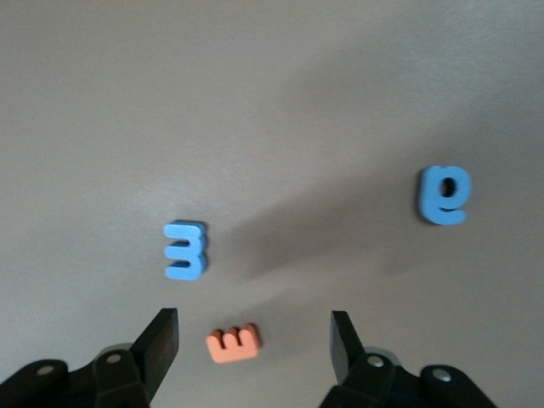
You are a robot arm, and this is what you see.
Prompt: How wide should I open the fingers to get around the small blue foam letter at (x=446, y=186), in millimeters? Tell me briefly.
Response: Measured across, the small blue foam letter at (x=446, y=186) comes to 26 mm.

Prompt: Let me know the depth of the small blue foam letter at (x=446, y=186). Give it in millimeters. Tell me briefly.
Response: Looking through the camera, the small blue foam letter at (x=446, y=186) is about 189 mm away.

